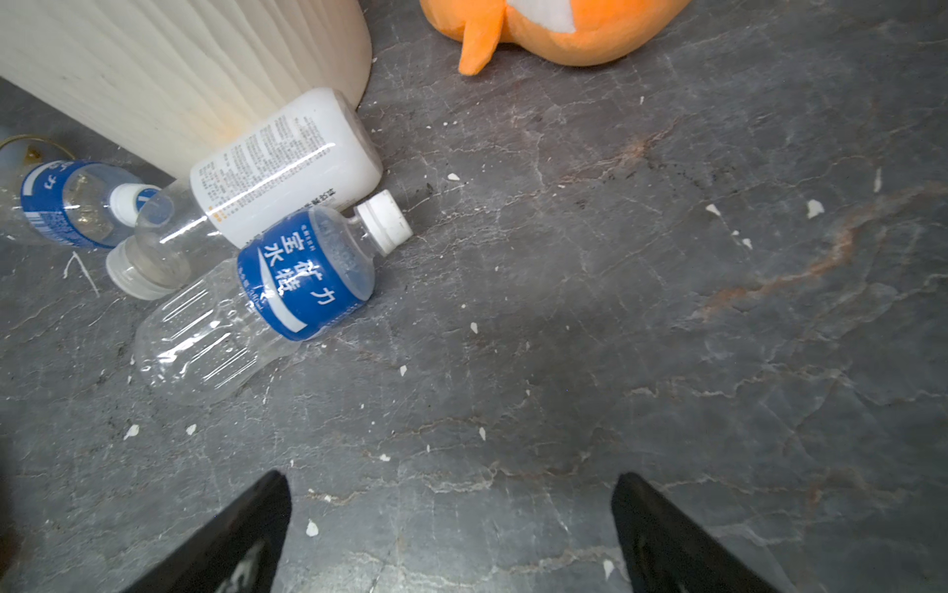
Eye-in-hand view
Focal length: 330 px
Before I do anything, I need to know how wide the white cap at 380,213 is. 2.1 cm.
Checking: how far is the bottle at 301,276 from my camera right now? 17.3 cm.
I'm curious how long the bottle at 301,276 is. 16.1 cm.
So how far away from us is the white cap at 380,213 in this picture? 18.8 cm.
